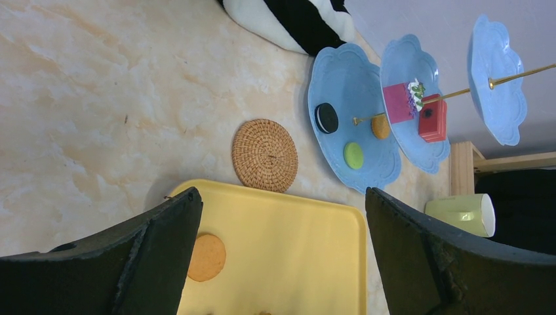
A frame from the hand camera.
If the robot picked up the small orange cookie seen at x=207, y=262 and carried it to the small tan cookie seen at x=379, y=121, would that object end up farther from the camera or closer to it than where it started?
Farther
To bring the small tan cookie seen at x=379, y=121 to the small orange cookie seen at x=207, y=262, is the motion to the right or to the left in the image?
Left
Hey, how would you shift the green round cookie seen at x=352, y=150 so it ends up where the small orange cookie seen at x=207, y=262 is? Use the camera's left/right, up/down and forward/back.
18.5 cm left, 11.1 cm down and 19.0 cm back
Which side of the small orange cookie seen at x=207, y=262 is the pink cake slice seen at x=397, y=93 on in the image, left or right?
Right
In this photo, would you say the red cake slice seen at x=433, y=113 is down or up from the small orange cookie seen at x=207, y=262?
Up
Would a robot that picked up the red cake slice seen at x=433, y=113 and carried it to the small orange cookie seen at x=207, y=262 need to move it farther from the camera or closer to the camera?
Closer
